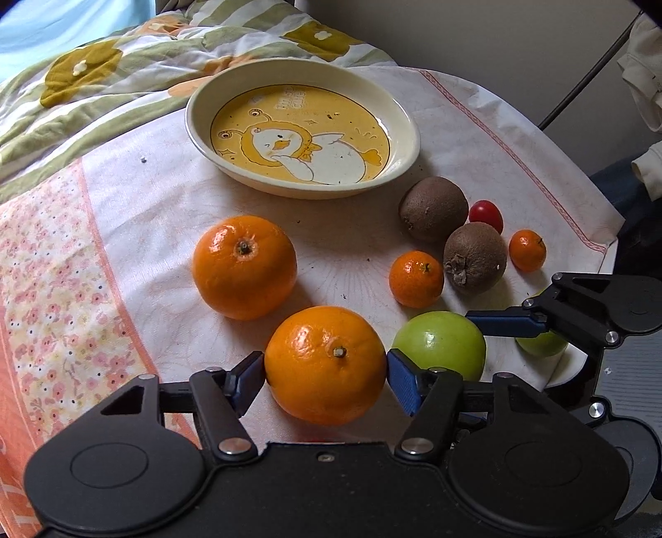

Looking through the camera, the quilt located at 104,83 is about 46.0 centimetres away.
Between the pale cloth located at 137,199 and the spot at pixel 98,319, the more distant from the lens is the pale cloth located at 137,199.
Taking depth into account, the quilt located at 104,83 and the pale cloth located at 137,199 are 62.0 centimetres apart.
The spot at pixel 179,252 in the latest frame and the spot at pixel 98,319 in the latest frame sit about 7.2 centimetres from each other.
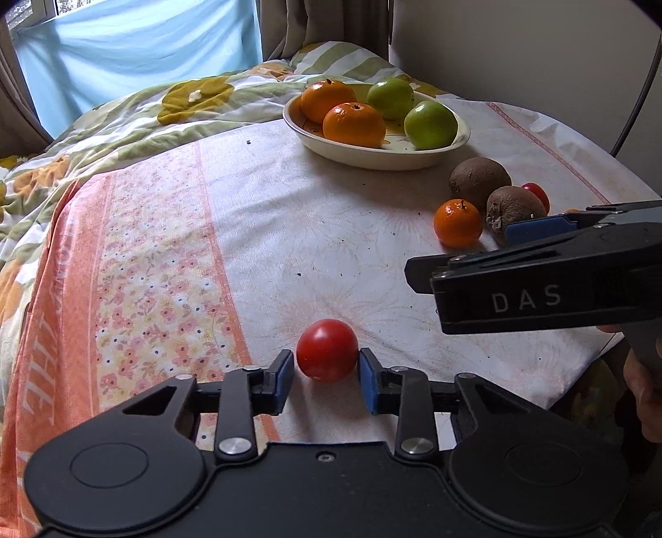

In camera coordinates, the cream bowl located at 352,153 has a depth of 24.2 centimetres.
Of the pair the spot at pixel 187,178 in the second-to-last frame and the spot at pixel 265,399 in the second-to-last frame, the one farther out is the spot at pixel 187,178 in the second-to-last frame.
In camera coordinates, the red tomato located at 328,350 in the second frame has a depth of 13.9 centimetres.
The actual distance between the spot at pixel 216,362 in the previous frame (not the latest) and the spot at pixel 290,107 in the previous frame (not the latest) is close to 23.9 centimetres.
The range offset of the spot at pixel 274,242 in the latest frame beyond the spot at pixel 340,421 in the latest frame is 7.2 centimetres.
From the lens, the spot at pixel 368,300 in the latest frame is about 19.2 centimetres away.
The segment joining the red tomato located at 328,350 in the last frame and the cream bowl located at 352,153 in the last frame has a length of 17.6 centimetres.
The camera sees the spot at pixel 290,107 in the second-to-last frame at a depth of 26.2 centimetres.
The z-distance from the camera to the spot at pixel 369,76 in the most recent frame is 91.2 centimetres.
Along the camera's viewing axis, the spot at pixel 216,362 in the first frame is 16.7 centimetres out.
